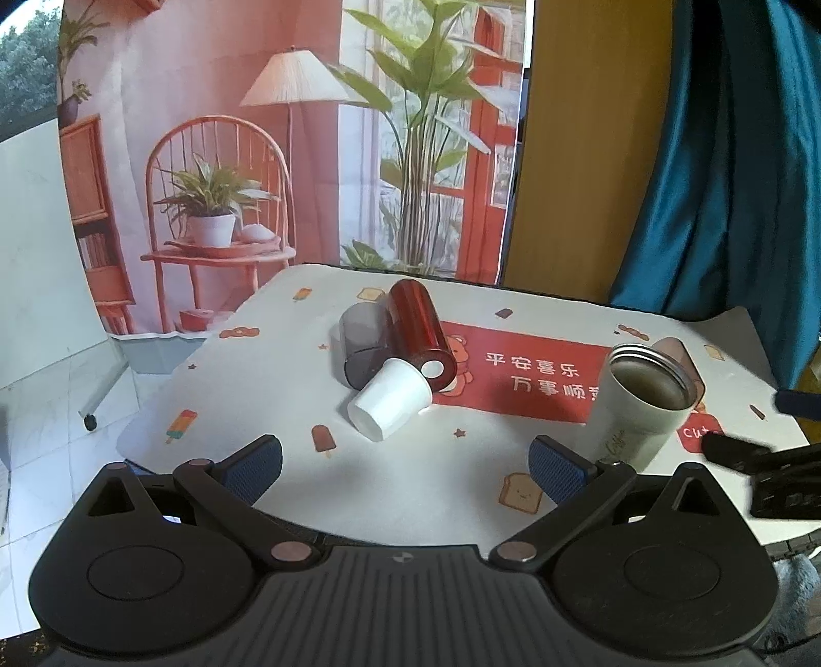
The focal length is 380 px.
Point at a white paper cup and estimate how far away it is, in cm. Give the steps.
Position in the image: (391, 398)
Opposite edges: (354, 426), (420, 372)
Size in the image = √((420 - 354)² + (426 - 372)²) = 85 px
Actual size ≈ 8.5 cm
Depth = focal length · actual size / size in the image = 380 · 8.5 / 85 = 38.0 cm
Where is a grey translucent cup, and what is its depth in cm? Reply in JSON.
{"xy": [362, 337], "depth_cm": 43.3}
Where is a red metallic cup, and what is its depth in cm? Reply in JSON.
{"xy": [419, 330], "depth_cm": 46.1}
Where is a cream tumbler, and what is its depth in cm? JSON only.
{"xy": [644, 406], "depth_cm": 23.9}
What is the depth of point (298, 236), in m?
0.875
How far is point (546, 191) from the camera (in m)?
0.726
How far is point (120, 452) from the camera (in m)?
0.324
